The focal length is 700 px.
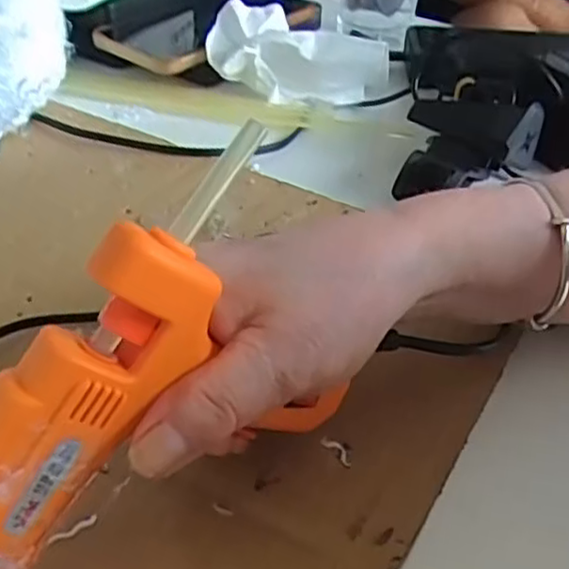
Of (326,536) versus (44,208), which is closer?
(326,536)

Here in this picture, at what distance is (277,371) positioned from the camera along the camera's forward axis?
0.683 ft

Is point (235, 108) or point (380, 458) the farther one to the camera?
point (235, 108)

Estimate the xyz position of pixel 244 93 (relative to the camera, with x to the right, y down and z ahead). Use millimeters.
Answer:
(-28, -136, 499)

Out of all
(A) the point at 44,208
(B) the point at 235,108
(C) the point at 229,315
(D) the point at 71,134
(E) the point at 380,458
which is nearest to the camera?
(C) the point at 229,315

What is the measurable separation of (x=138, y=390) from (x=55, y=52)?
0.311 metres

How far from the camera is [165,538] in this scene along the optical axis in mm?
234

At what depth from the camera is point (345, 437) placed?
26.6 cm

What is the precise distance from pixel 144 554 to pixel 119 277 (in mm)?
100

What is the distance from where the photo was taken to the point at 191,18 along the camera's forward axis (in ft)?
2.021

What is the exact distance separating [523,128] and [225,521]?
27.1cm

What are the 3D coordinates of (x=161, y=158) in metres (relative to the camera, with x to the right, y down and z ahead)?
(-0.073, -0.075, 0.422)

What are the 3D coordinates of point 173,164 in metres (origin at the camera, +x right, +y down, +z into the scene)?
(-0.066, -0.072, 0.419)

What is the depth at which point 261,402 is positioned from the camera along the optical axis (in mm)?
208

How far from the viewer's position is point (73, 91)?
1.651 feet

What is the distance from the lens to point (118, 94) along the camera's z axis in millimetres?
503

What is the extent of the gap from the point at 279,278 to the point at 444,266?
6.3cm

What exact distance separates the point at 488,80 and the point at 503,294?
0.219 m

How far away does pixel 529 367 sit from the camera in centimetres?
34.5

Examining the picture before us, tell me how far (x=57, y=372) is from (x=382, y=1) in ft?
1.527

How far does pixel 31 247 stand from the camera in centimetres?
35.7

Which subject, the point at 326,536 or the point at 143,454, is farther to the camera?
the point at 326,536

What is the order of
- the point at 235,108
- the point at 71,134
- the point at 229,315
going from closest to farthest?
the point at 229,315
the point at 71,134
the point at 235,108
